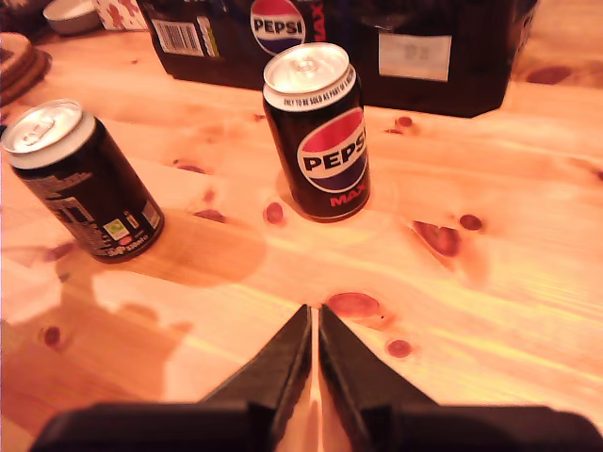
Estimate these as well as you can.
Q: At what distance from the camera does the small-print can at 79,178 appear? (in cm) No need to be exact. Digits only.
A: 28
Q: At what distance from the camera does the logo can at 315,133 appear? (in cm) No need to be exact. Digits only.
A: 26
Q: Where along the depth axis is the surface at 501,86, counting from the camera? (in cm) No need to be exact. Digits only.
A: 36
Q: Which sits in front relative to the camera, the surface at 530,139 or the surface at 116,366?
A: surface at 116,366
Q: How far from the camera would you say the surface at 390,34 is? (in cm) No need to be exact. Digits only.
A: 35
Q: How far back from the lens is the surface at 553,151? (in cm) No need to be exact. Digits only.
A: 33
Q: How far apart are the logo can at 315,133 and the small-print can at 79,178 in real space, point to point? (in cm) No need to be exact. Digits only.
A: 16
